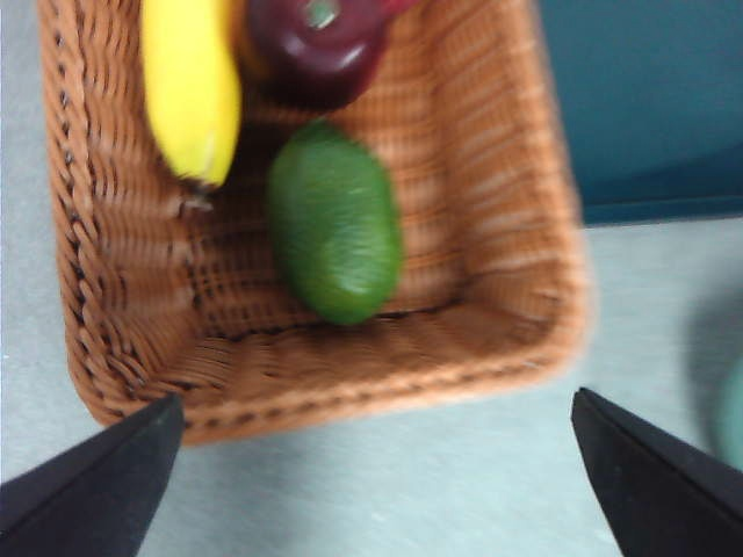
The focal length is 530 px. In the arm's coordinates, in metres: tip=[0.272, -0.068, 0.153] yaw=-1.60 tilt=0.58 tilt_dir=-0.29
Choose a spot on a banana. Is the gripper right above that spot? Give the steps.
Banana: pixel (189, 85)
Where the gripper would land: (351, 398)
Error right in the image ~ -0.065 m
Error up in the image ~ 0.122 m
Image right, in the arm's axes = (cos(yaw), sin(yaw)) = (cos(-1.60), sin(-1.60)) = (-0.029, -1.000)
Image up, in the arm's axes = (-sin(yaw), cos(yaw)) = (1.000, -0.029)
Move = error right * image right + error up * image up = -0.065 * (-0.029, -1.000) + 0.122 * (1.000, -0.029) = (0.124, 0.061) m
Goal = tip + move = (0.272, -0.068) + (0.124, 0.061) = (0.396, -0.007) m
Distance to move = sqrt(0.124**2 + 0.061**2) = 0.138 m
Lined up (within 0.02 m)? 0.138 >= 0.02, so no
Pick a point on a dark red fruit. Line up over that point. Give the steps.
Dark red fruit: pixel (317, 48)
Where the gripper would land: (351, 398)
Error right in the image ~ -0.015 m
Error up in the image ~ 0.134 m
Image right, in the arm's axes = (cos(yaw), sin(yaw)) = (cos(-1.60), sin(-1.60)) = (-0.029, -1.000)
Image up, in the arm's axes = (-sin(yaw), cos(yaw)) = (1.000, -0.029)
Move = error right * image right + error up * image up = -0.015 * (-0.029, -1.000) + 0.134 * (1.000, -0.029) = (0.134, 0.011) m
Goal = tip + move = (0.272, -0.068) + (0.134, 0.011) = (0.406, -0.057) m
Distance to move = sqrt(0.134**2 + 0.011**2) = 0.134 m
Already lined up (within 0.02 m)? 0.134 >= 0.02, so no
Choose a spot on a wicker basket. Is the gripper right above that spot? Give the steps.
Wicker basket: pixel (498, 326)
Where the gripper would land: (351, 398)
Error right in the image ~ 0.067 m
Error up in the image ~ 0.030 m
Image right, in the arm's axes = (cos(yaw), sin(yaw)) = (cos(-1.60), sin(-1.60)) = (-0.029, -1.000)
Image up, in the arm's axes = (-sin(yaw), cos(yaw)) = (1.000, -0.029)
Move = error right * image right + error up * image up = 0.067 * (-0.029, -1.000) + 0.030 * (1.000, -0.029) = (0.028, -0.068) m
Goal = tip + move = (0.272, -0.068) + (0.028, -0.068) = (0.300, -0.136) m
Distance to move = sqrt(0.028**2 + (-0.068)**2) = 0.074 m
Lined up (within 0.02 m)? 0.074 >= 0.02, so no
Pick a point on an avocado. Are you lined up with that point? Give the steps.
Avocado: pixel (336, 224)
Where the gripper would land: (351, 398)
Error right in the image ~ -0.006 m
Error up in the image ~ 0.066 m
Image right, in the arm's axes = (cos(yaw), sin(yaw)) = (cos(-1.60), sin(-1.60)) = (-0.029, -1.000)
Image up, in the arm's axes = (-sin(yaw), cos(yaw)) = (1.000, -0.029)
Move = error right * image right + error up * image up = -0.006 * (-0.029, -1.000) + 0.066 * (1.000, -0.029) = (0.066, 0.004) m
Goal = tip + move = (0.272, -0.068) + (0.066, 0.004) = (0.338, -0.064) m
Distance to move = sqrt(0.066**2 + 0.004**2) = 0.066 m
Lined up (within 0.02 m)? 0.066 >= 0.02, so no
